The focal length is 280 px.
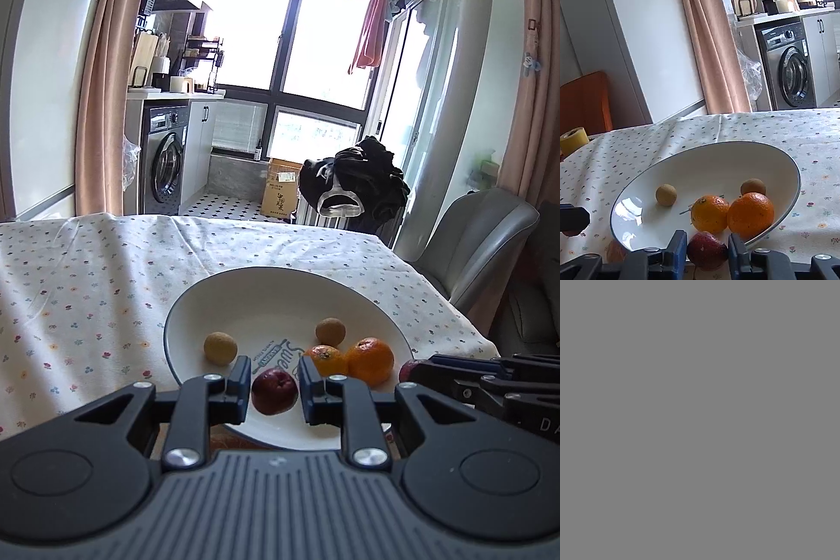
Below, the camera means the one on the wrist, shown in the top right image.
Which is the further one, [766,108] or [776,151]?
[766,108]

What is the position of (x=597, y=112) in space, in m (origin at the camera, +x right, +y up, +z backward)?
(-0.462, 0.130, -1.217)

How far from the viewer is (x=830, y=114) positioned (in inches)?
18.82

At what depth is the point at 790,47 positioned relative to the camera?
1864 millimetres

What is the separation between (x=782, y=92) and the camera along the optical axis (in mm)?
1842

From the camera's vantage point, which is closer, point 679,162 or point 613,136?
point 679,162

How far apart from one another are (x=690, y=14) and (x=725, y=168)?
1108mm

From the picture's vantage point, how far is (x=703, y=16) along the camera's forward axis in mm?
1266

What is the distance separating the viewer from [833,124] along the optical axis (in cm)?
43.8

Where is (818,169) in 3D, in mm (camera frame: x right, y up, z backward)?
(149, -35, -331)

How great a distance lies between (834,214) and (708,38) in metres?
1.199

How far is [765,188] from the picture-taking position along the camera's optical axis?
294 millimetres

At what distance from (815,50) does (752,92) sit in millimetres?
957

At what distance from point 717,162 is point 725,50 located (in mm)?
1113

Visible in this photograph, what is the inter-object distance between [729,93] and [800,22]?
106.1cm

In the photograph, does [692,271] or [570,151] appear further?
[570,151]

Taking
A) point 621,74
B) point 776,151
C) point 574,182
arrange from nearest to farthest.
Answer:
point 776,151, point 574,182, point 621,74

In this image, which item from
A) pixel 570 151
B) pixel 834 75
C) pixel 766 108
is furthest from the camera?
pixel 834 75

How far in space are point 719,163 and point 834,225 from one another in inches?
6.79

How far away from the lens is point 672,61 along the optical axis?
1.253 meters

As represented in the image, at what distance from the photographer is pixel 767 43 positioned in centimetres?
168.0

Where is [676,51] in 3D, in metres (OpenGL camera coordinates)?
(-0.111, 0.411, -1.262)

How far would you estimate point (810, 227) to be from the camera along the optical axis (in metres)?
0.243
